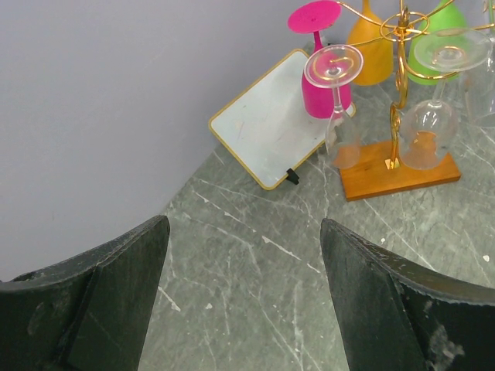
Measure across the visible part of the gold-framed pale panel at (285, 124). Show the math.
Physical size ≈ 21.1 cm
Edges: (252, 84), (310, 154)
Size in pixels = sqrt((310 - 252)^2 + (154 - 84)^2) = 91 px
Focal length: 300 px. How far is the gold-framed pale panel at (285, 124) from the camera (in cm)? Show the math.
Depth = focal length * physical size / size in pixels = 300 * 21.1 / 91 = 69.6 cm
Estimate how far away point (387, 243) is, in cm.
56.0
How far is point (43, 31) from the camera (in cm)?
45.0
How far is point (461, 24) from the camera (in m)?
0.432
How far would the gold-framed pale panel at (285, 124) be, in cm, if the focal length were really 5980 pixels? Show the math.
Depth = focal length * physical size / size in pixels = 5980 * 21.1 / 91 = 1386.6 cm
